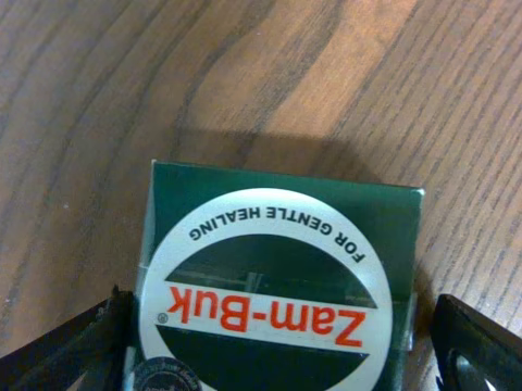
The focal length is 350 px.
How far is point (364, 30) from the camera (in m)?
0.106
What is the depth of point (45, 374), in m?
0.061
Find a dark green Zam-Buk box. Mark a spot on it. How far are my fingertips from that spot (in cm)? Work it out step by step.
Where the fingertips would meet: pixel (283, 323), depth ≈ 9.5 cm
Dark green Zam-Buk box: pixel (276, 298), depth ≈ 7.7 cm
Ahead = object depth - fingertip depth = 7.7 - 9.5 = -1.8 cm
Right of the fingertips ≈ -0.1 cm
Down from the fingertips ≈ -1.2 cm
Total distance = √(ahead² + right² + down²) = √((-1.8)² + (-0.1)² + (-1.2)²) = 2.2 cm
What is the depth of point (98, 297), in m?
0.105
